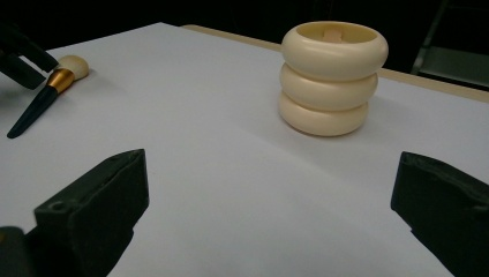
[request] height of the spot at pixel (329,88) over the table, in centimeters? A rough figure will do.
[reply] 6
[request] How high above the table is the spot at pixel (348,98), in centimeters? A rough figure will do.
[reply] 5
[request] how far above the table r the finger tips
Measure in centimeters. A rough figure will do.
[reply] 10
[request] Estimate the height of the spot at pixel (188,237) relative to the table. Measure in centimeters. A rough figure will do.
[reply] 0
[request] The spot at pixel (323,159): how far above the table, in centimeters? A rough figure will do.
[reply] 0
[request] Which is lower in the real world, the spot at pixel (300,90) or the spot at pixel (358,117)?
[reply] spot at pixel (358,117)
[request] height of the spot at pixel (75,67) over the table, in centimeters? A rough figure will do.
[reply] 2
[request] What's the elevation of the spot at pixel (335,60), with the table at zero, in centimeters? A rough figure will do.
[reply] 9
